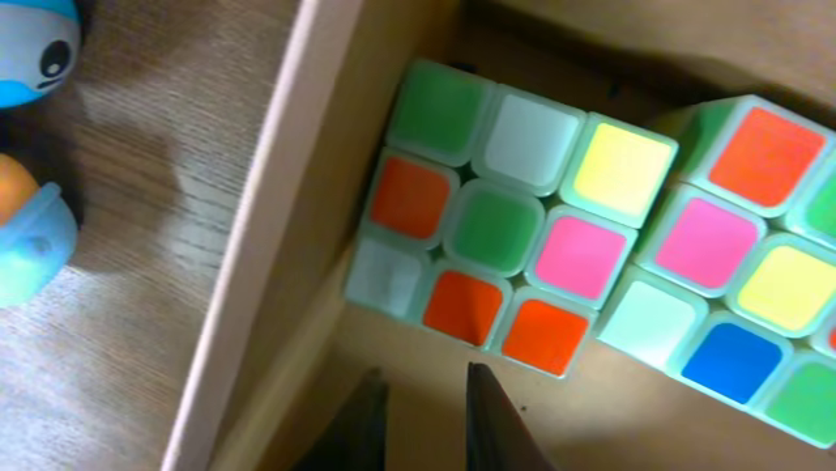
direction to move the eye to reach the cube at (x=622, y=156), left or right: right
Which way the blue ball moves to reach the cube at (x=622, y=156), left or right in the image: right.
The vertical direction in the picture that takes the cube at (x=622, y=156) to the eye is up.
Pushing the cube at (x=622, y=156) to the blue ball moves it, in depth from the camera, farther
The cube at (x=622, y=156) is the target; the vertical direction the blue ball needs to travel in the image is down.
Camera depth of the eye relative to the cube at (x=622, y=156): farther.
